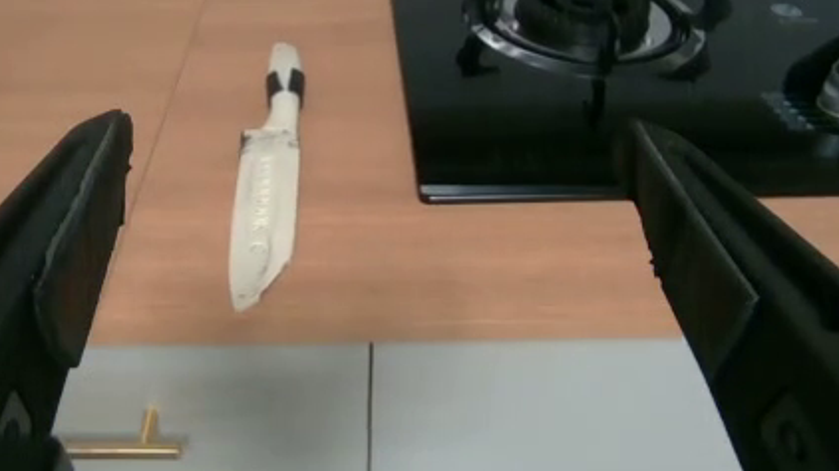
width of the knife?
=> It measures about 3.8 centimetres.
